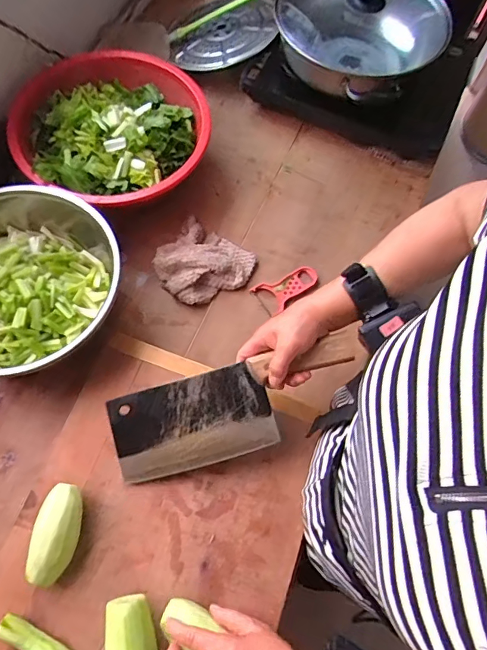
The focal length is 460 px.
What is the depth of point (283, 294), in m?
0.678
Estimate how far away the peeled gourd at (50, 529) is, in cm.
50.1
